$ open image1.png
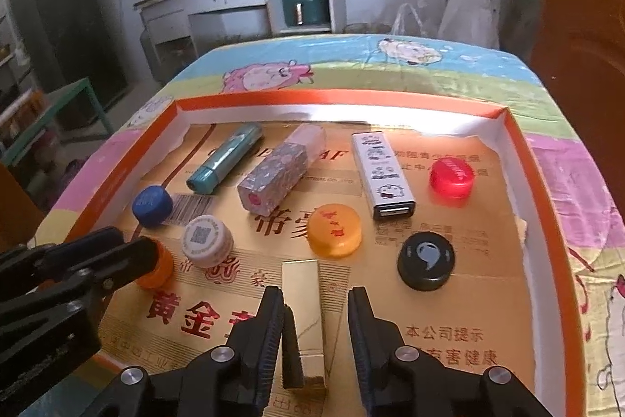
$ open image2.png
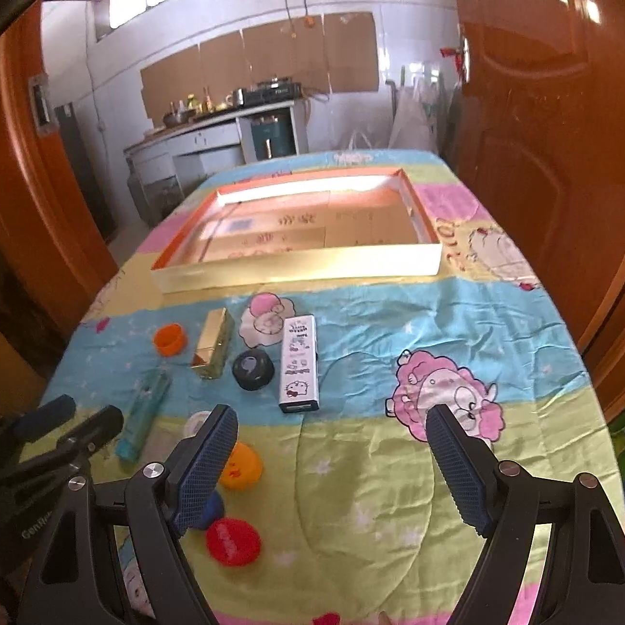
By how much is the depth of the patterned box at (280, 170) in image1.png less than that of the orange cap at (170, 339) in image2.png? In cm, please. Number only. 5.5
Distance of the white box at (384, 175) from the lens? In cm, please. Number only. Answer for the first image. 18.2
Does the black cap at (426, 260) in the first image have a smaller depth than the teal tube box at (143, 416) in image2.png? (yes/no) Yes.
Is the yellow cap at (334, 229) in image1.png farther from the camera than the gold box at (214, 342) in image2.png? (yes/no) No.
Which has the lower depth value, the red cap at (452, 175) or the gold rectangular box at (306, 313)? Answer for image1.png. gold rectangular box
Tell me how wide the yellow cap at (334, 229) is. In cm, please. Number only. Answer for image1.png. 2.9
